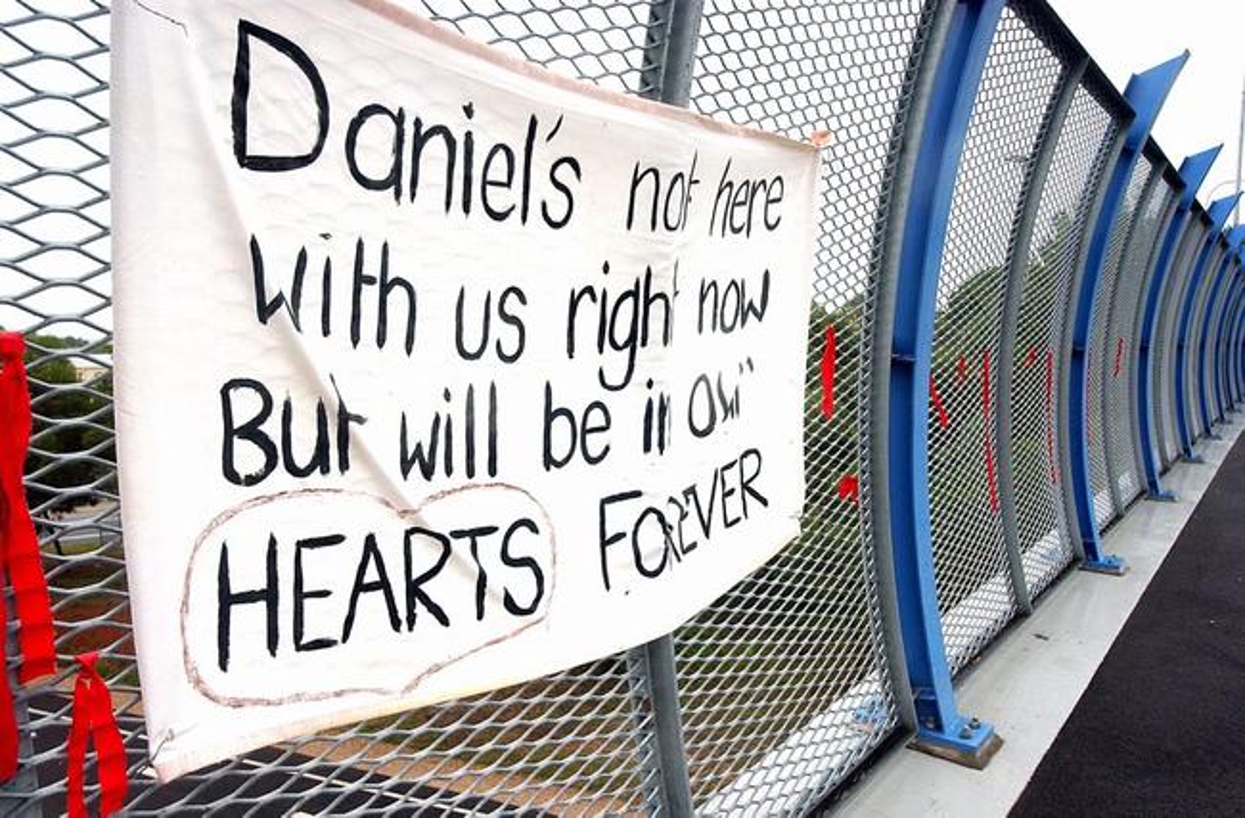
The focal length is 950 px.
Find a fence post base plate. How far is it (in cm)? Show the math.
Position in the image: (960, 744)
Endpoints: (908, 742), (1002, 744)
Size in the image = √((1002 - 908)² + (744 - 742)²) = 94 px
Actual size ≈ 33.5 cm
Distance = focal length · actual size / size in the image = 950 · 33.5 / 94 = 338.6 cm
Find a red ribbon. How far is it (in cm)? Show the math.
Position in the image: (989, 430)
Endpoints: (987, 349), (993, 510)
Size in the image = √((993 - 987)² + (510 - 349)²) = 161 px
Actual size ≈ 70.0 cm
Distance = focal length · actual size / size in the image = 950 · 70.0 / 161 = 413.0 cm
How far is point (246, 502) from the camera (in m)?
1.744
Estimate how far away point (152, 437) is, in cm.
167.1
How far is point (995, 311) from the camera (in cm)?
404.0
